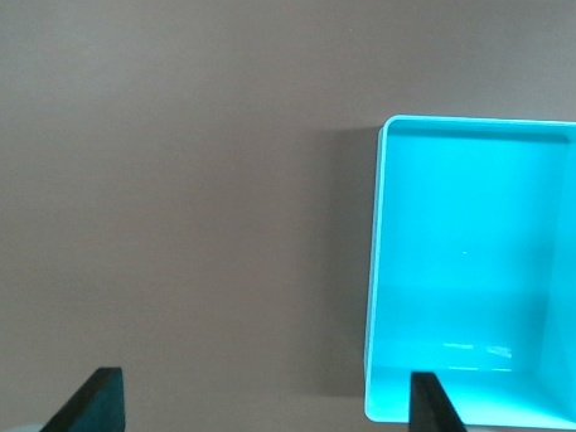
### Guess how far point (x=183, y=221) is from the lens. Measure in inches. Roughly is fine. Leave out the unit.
23

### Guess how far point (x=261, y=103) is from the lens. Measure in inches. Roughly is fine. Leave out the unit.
22

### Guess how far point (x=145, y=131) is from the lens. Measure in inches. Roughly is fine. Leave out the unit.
23

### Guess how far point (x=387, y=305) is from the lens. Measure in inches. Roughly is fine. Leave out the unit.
24

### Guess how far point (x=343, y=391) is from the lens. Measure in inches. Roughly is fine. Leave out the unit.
25

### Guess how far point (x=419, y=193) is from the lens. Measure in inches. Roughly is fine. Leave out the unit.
23

